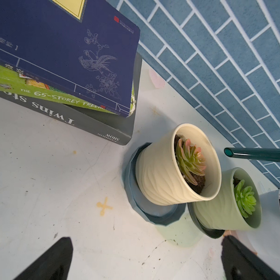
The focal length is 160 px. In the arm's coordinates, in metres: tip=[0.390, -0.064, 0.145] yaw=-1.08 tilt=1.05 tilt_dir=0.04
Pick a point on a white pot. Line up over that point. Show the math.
White pot: pixel (272, 230)
Spot straight below the gripper: (79, 232)
Offset right in the image ≈ 0.312 m
Offset up in the image ≈ -0.001 m
Image right, in the arm's axes = (cos(yaw), sin(yaw)) = (cos(-1.08), sin(-1.08)) = (0.471, -0.882)
Image up, in the arm's axes = (-sin(yaw), cos(yaw)) = (0.882, 0.471)
Move = offset right × image right + offset up × image up = 0.312 × (0.471, -0.882) + (-0.001) × (0.882, 0.471) = (0.146, -0.276) m
New position = tip + move = (0.390, -0.064) + (0.146, -0.276) = (0.536, -0.340) m
Distance to move = √(0.146² + (-0.276)²) = 0.312 m
Lined up to begin with (within 0.02 m)? 0.312 ≥ 0.02, so no
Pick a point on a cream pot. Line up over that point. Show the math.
Cream pot: pixel (160, 179)
Spot straight below the gripper: (79, 232)
Offset right in the image ≈ 0.075 m
Offset up in the image ≈ 0.059 m
Image right, in the arm's axes = (cos(yaw), sin(yaw)) = (cos(-1.08), sin(-1.08)) = (0.471, -0.882)
Image up, in the arm's axes = (-sin(yaw), cos(yaw)) = (0.882, 0.471)
Move = offset right × image right + offset up × image up = 0.075 × (0.471, -0.882) + 0.059 × (0.882, 0.471) = (0.087, -0.038) m
New position = tip + move = (0.390, -0.064) + (0.087, -0.038) = (0.477, -0.102) m
Distance to move = √(0.087² + (-0.038)²) = 0.095 m
Lined up to begin with (within 0.02 m)? 0.095 ≥ 0.02, so no
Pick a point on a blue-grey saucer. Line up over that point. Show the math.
Blue-grey saucer: pixel (134, 194)
Spot straight below the gripper: (79, 232)
Offset right in the image ≈ 0.072 m
Offset up in the image ≈ 0.049 m
Image right, in the arm's axes = (cos(yaw), sin(yaw)) = (cos(-1.08), sin(-1.08)) = (0.471, -0.882)
Image up, in the arm's axes = (-sin(yaw), cos(yaw)) = (0.882, 0.471)
Move = offset right × image right + offset up × image up = 0.072 × (0.471, -0.882) + 0.049 × (0.882, 0.471) = (0.077, -0.040) m
New position = tip + move = (0.390, -0.064) + (0.077, -0.040) = (0.467, -0.104) m
Distance to move = √(0.077² + (-0.040)²) = 0.087 m
Lined up to begin with (within 0.02 m)? 0.087 ≥ 0.02, so no
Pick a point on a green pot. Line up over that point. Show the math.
Green pot: pixel (218, 213)
Spot straight below the gripper: (79, 232)
Offset right in the image ≈ 0.209 m
Offset up in the image ≈ 0.024 m
Image right, in the arm's axes = (cos(yaw), sin(yaw)) = (cos(-1.08), sin(-1.08)) = (0.471, -0.882)
Image up, in the arm's axes = (-sin(yaw), cos(yaw)) = (0.882, 0.471)
Move = offset right × image right + offset up × image up = 0.209 × (0.471, -0.882) + 0.024 × (0.882, 0.471) = (0.120, -0.173) m
New position = tip + move = (0.390, -0.064) + (0.120, -0.173) = (0.510, -0.237) m
Distance to move = √(0.120² + (-0.173)²) = 0.211 m
Lined up to begin with (within 0.02 m)? 0.211 ≥ 0.02, so no
